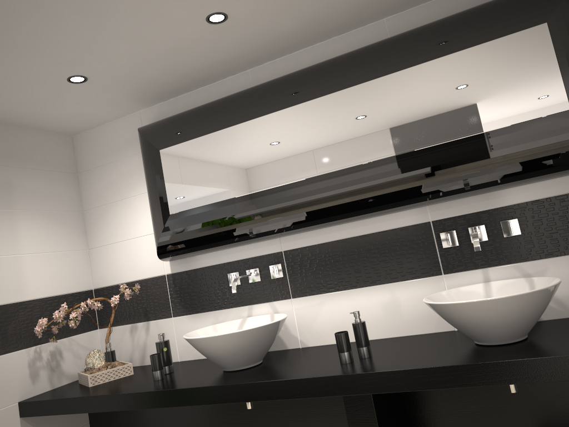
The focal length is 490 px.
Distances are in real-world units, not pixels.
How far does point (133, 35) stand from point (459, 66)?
1536 mm

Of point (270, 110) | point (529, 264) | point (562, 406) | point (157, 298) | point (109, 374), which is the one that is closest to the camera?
point (562, 406)

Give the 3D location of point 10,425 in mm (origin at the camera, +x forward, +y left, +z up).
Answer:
(2731, 1517, -1262)

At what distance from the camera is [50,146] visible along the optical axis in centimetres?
341

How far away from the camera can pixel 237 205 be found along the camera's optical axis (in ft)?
8.92

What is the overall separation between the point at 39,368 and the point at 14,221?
0.90 metres

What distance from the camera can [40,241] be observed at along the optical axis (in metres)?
3.16

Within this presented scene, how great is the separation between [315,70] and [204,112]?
702 millimetres

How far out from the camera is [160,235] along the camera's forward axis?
2.94m

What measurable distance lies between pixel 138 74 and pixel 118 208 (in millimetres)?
1040

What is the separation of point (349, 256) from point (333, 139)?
66cm

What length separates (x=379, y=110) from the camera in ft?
7.88

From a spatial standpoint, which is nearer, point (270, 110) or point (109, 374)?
point (270, 110)

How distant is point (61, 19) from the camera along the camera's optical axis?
2.11m

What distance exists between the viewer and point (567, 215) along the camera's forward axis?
7.48 feet

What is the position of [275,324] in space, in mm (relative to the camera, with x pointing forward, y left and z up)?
(2470, 43, -637)

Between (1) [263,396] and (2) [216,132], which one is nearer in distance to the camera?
(1) [263,396]

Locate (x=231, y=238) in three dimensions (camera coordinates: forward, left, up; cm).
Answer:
(283, 30, -24)

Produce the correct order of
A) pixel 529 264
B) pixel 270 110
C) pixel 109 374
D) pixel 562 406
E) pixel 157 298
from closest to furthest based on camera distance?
pixel 562 406 < pixel 529 264 < pixel 270 110 < pixel 109 374 < pixel 157 298

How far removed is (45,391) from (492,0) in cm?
326

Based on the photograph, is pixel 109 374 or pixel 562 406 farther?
pixel 109 374

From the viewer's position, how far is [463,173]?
2.27 metres

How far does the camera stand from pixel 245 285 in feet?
9.73
